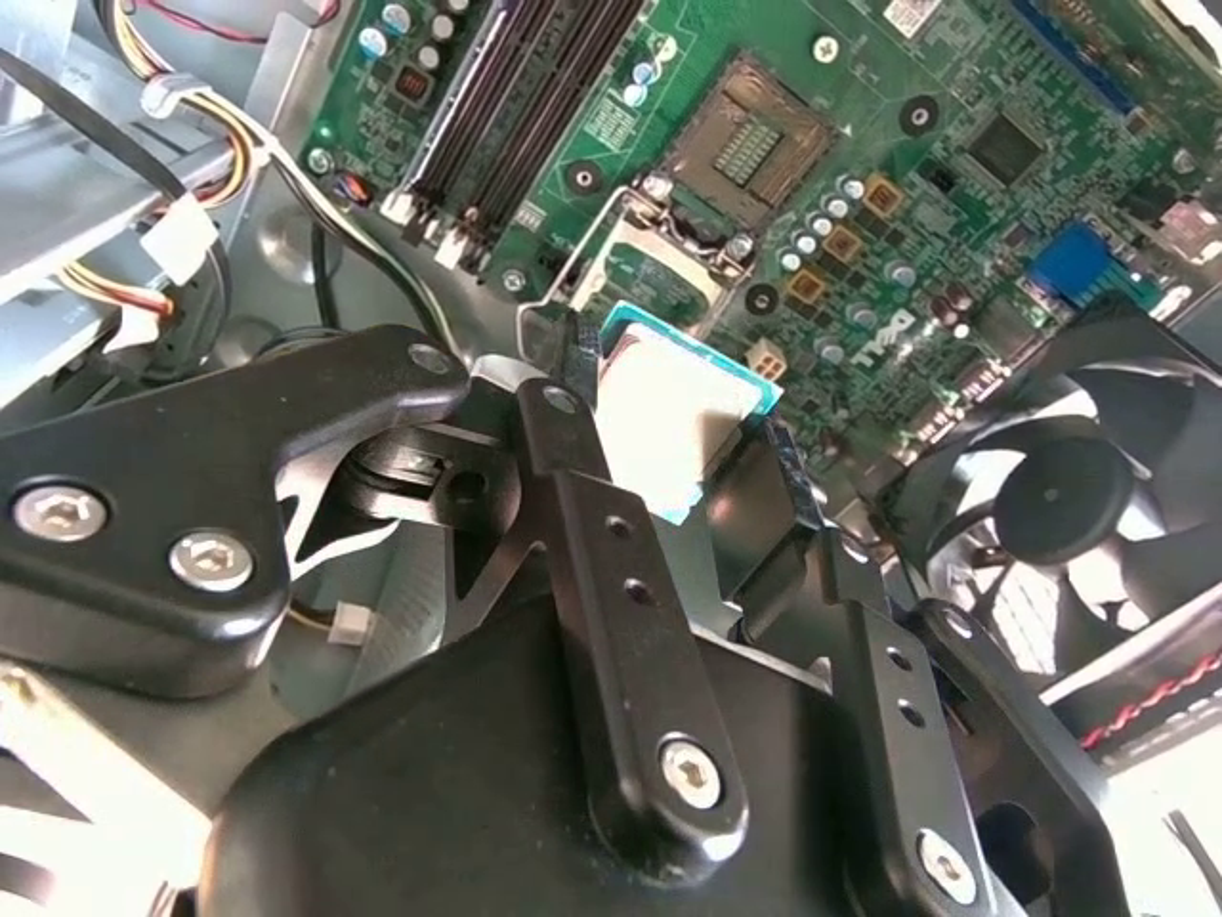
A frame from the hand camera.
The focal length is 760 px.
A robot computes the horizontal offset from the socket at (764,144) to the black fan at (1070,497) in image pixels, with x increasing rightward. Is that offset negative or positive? Positive.
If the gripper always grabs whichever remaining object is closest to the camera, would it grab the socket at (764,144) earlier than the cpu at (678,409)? No.
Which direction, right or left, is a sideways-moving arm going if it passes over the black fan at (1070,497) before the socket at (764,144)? Left.
